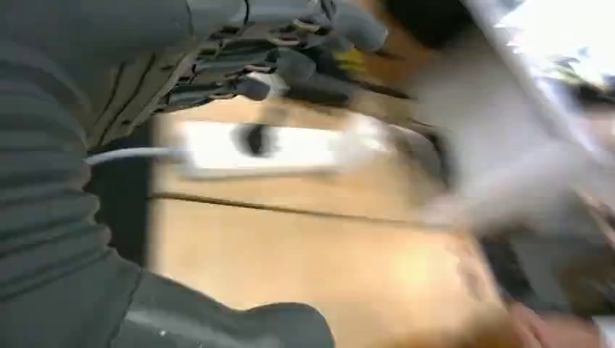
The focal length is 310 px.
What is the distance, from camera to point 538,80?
389 mm

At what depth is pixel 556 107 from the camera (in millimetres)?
374

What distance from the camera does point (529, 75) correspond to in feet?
1.296
